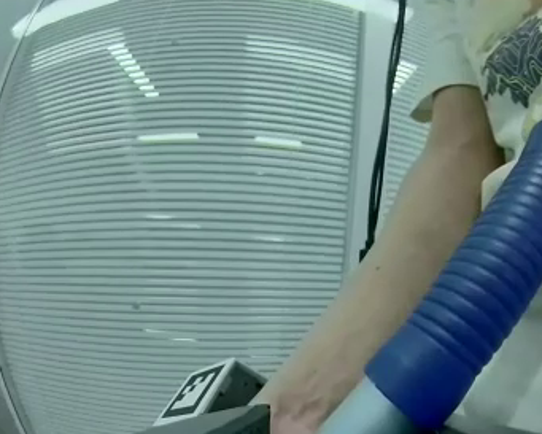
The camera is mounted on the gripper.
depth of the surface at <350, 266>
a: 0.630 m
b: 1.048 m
a
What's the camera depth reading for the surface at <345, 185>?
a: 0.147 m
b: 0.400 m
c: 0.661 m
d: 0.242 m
c
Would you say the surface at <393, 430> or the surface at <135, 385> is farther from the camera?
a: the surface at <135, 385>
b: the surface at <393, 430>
a
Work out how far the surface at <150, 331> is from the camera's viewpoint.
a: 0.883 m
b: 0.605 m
b
